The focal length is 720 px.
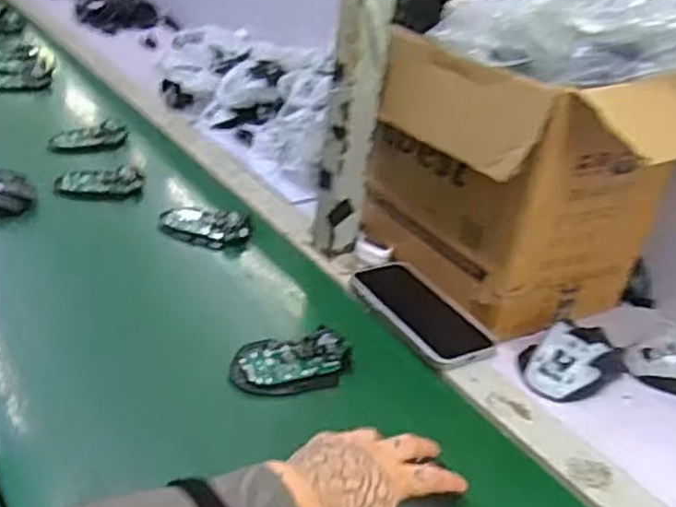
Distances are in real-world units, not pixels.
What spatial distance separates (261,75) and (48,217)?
1.480ft

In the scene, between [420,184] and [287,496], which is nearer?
[287,496]

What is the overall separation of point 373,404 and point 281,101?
630 mm

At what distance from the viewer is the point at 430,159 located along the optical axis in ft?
2.472

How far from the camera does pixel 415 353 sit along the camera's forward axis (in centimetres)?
71.8

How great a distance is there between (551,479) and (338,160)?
375 mm

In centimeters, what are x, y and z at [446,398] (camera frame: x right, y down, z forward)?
(9.8, 13.3, 67.1)

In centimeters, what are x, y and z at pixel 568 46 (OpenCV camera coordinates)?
(20.3, -18.4, 68.3)

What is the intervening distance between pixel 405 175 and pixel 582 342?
24.3 cm

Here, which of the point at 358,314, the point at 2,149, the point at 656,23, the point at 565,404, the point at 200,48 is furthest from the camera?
the point at 200,48

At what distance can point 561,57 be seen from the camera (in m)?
0.686

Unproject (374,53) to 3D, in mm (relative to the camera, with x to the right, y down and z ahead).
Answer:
(34, -196, 726)

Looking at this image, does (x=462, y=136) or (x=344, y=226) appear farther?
(x=344, y=226)

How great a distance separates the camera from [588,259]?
2.502 ft

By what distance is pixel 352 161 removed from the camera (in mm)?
787

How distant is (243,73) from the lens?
1147 mm

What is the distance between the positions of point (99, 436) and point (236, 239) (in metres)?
0.345

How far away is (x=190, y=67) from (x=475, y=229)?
2.149ft

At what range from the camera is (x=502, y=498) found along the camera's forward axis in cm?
58.0

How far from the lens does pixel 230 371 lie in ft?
2.160

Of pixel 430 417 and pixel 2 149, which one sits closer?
pixel 430 417

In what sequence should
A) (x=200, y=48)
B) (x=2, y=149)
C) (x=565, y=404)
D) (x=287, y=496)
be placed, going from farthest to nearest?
(x=200, y=48) > (x=2, y=149) > (x=565, y=404) > (x=287, y=496)

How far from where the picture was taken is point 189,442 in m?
0.589
